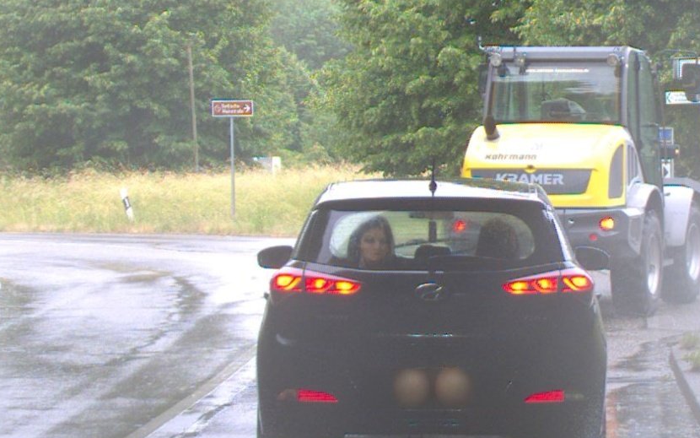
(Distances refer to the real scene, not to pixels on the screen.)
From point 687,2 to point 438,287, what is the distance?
125 ft

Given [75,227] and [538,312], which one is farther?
[75,227]

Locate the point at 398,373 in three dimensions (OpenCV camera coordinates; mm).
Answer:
(224, 707, 13350)

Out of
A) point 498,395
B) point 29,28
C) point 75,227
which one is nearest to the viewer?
point 498,395

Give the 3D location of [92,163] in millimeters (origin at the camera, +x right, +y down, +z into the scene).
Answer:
(-6871, -1470, 77473)

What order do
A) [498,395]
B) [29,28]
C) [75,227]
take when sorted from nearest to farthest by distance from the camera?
[498,395] → [75,227] → [29,28]

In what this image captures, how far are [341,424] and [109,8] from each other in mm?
63128

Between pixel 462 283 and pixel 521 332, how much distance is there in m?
0.36

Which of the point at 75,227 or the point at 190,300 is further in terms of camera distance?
the point at 75,227

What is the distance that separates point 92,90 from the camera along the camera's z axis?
77386 mm

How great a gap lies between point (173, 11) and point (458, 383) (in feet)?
211

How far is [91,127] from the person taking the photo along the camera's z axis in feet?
256

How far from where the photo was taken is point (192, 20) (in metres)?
75.8

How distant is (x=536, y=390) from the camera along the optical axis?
13299mm

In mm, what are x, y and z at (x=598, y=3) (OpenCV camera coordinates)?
(4637, -4000, 53862)

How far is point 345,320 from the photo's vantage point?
44.2 feet

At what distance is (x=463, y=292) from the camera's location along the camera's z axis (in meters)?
13.4

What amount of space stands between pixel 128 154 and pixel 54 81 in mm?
2775

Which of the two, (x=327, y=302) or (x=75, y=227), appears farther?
(x=75, y=227)

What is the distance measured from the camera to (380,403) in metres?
13.3

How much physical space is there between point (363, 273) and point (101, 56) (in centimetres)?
6443

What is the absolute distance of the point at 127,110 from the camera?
76448 millimetres

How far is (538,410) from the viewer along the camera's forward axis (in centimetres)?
1326
